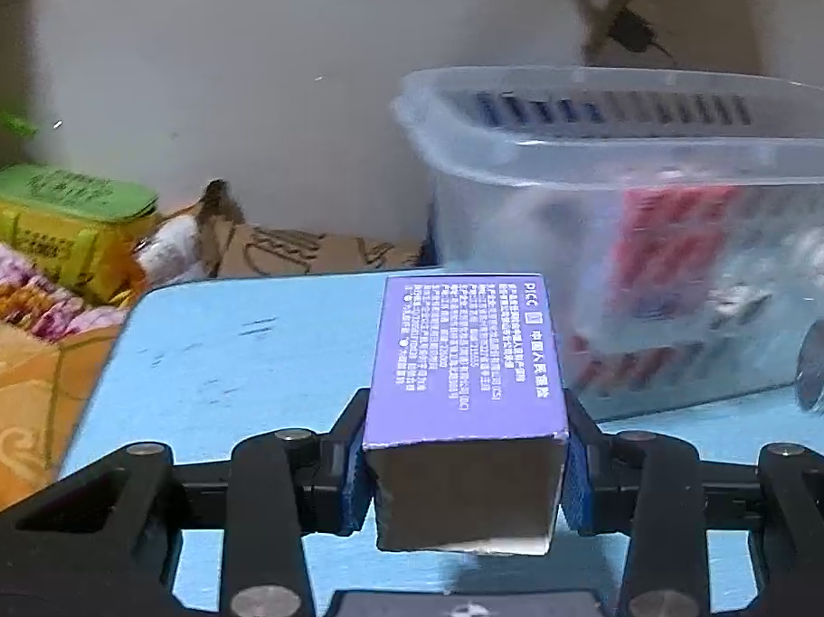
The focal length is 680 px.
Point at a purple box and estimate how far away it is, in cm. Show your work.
Position in the image: (465, 436)
Opposite edges: (367, 414), (565, 414)
Apparent size = 565 − 367 = 198 px
Real size ≈ 3.6 cm
Distance = focal length × real size / apparent size = 680 × 3.6 / 198 = 12.4 cm
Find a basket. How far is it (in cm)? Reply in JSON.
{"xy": [677, 208], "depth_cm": 23.7}
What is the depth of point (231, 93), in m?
0.991
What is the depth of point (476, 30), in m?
1.006
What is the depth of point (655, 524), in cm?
7.7
